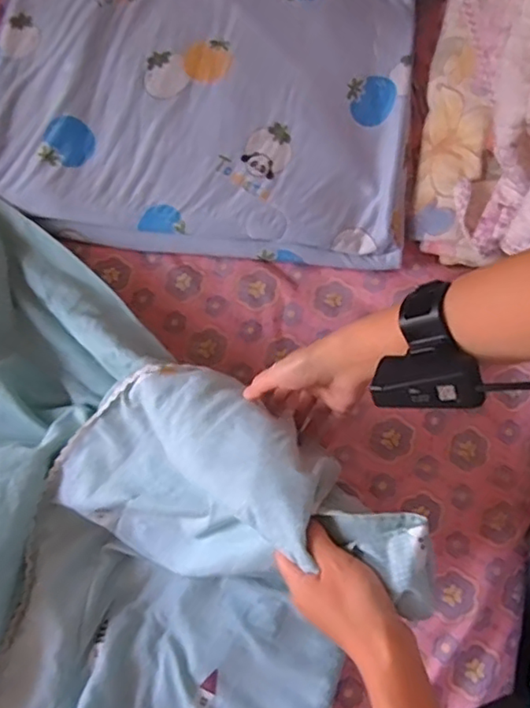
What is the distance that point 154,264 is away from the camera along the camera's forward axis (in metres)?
0.86

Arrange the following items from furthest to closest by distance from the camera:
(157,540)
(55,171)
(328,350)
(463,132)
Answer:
(55,171)
(463,132)
(157,540)
(328,350)

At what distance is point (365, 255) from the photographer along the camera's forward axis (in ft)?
2.66

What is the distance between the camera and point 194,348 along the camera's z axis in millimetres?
814

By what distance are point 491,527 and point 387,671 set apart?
1.399 feet

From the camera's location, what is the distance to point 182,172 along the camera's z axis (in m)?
0.86

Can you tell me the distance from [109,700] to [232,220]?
1.944 feet

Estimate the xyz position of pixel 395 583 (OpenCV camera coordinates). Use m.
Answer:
(0.084, 0.147, 0.386)

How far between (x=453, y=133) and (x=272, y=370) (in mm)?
484

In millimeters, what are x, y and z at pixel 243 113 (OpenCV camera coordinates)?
(-29, -337, 881)

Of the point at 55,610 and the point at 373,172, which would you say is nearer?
the point at 55,610

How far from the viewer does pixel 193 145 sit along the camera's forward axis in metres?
0.87

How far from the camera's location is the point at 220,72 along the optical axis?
2.961 ft

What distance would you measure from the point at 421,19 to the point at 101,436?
79.5 centimetres

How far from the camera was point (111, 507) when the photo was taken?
674 mm

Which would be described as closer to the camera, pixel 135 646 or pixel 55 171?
pixel 135 646

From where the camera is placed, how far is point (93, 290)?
0.79 meters

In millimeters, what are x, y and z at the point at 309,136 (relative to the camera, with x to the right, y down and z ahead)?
(62, -303, 864)

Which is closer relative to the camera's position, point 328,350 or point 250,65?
point 328,350

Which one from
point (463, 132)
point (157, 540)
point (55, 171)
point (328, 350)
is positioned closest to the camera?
point (328, 350)

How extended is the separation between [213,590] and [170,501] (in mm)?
151

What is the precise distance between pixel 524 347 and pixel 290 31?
0.73m

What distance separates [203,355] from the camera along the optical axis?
811 mm
